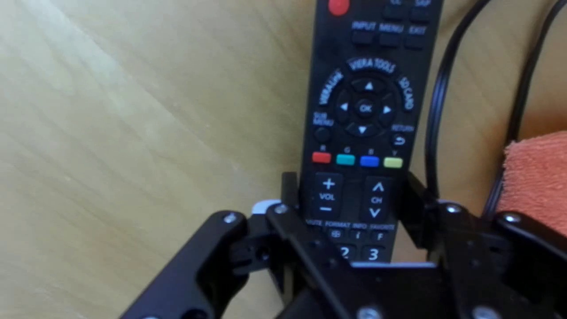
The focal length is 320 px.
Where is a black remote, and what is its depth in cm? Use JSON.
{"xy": [374, 34], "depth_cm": 13.2}
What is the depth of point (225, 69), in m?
0.165
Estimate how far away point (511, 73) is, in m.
0.178
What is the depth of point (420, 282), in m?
0.090
